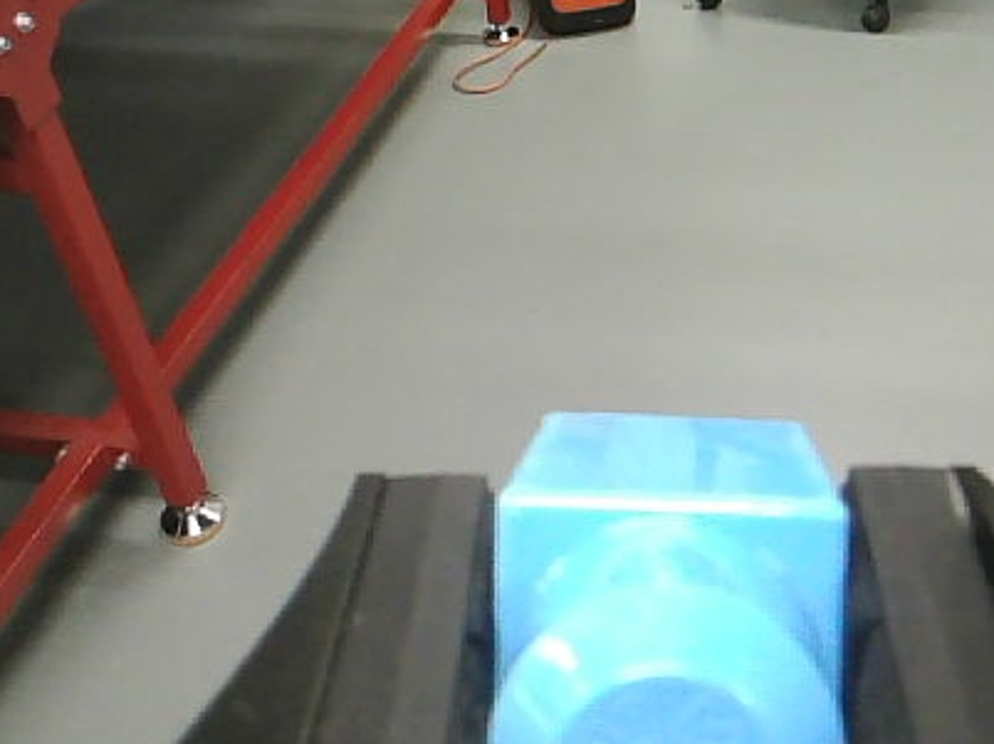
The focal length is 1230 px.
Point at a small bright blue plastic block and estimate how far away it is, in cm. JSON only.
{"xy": [671, 547], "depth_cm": 9.6}
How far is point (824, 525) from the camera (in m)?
0.101
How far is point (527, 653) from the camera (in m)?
0.090
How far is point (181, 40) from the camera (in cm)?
269.2
